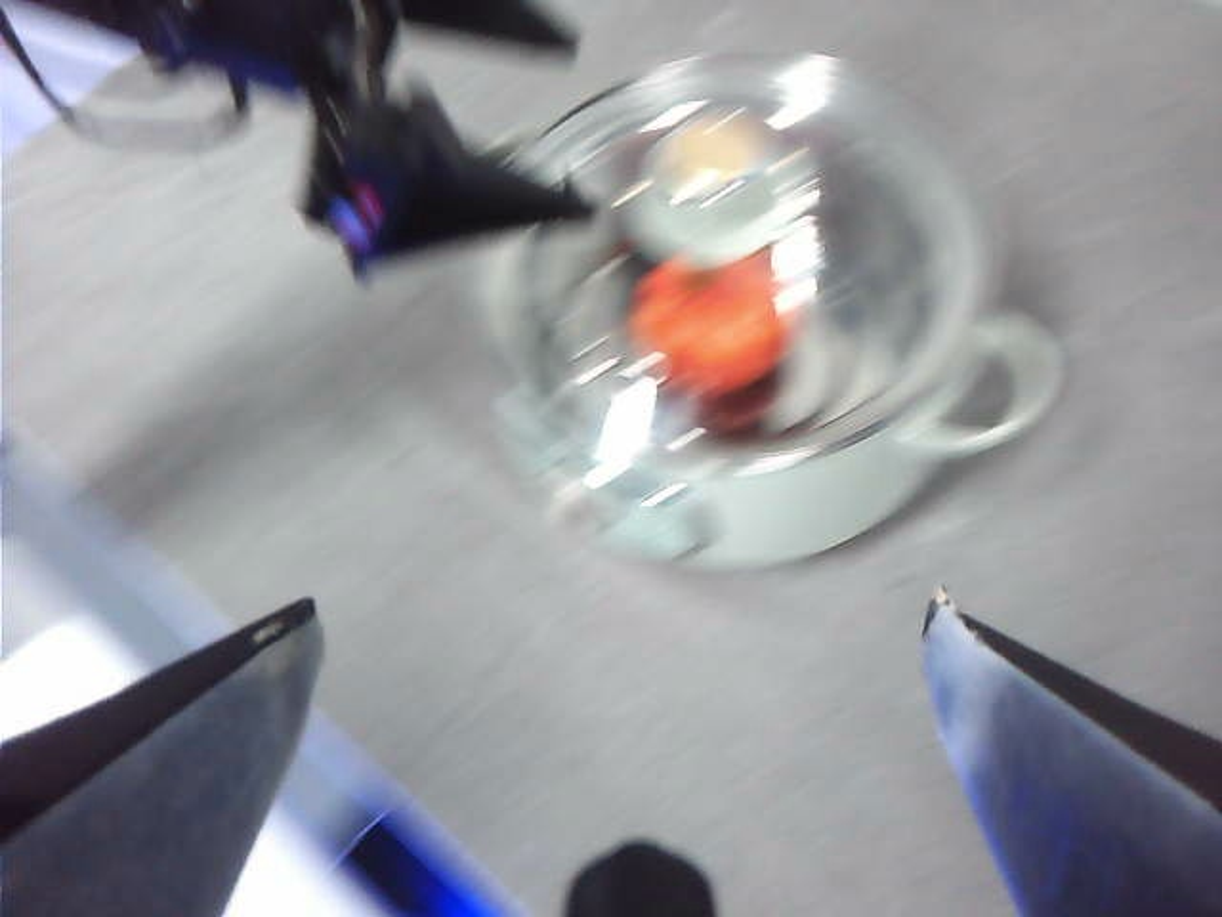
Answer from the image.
The true width of the lid near <770, 285> is 226 mm.
The distance from the camera to the lid near <770, 285> is 432 mm.
